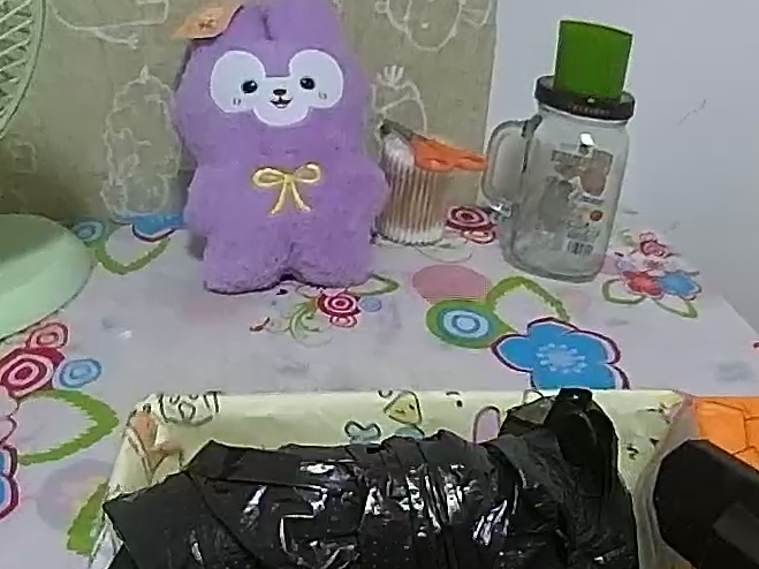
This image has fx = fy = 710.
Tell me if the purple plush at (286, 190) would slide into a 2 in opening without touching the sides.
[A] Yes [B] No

B

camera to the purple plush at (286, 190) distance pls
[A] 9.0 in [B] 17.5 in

B

